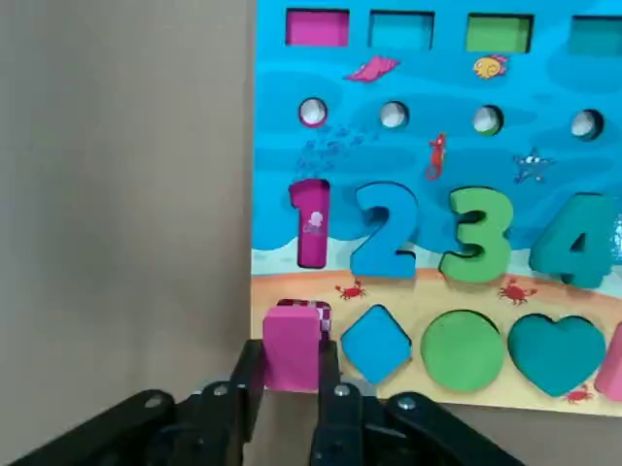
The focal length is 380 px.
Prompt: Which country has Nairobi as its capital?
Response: Kenya

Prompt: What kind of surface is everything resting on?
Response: It is a plain, smooth, greyish-beige surface.

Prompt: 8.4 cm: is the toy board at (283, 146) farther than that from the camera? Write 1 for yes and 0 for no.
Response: 1

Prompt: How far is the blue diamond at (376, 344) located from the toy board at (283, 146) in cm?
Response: around 9.5 cm

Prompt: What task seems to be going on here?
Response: A gripper is placing a shape into a puzzle board or taking it out.

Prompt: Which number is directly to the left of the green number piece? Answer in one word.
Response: Two

